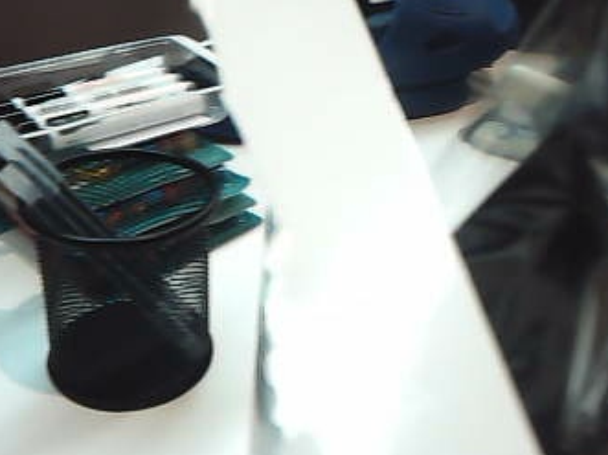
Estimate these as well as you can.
Depth-wise, of the spot at (x=182, y=17) and the spot at (x=46, y=446), the nearer is the spot at (x=46, y=446).
Depth-wise, of the spot at (x=45, y=411) and the spot at (x=162, y=98), the nearer is the spot at (x=45, y=411).
Looking through the camera, the spot at (x=465, y=133) is about 68.3 cm away.
The scene depth at the spot at (x=408, y=79) is 67.6 cm.
The spot at (x=472, y=81) sits 77.4 cm from the camera.
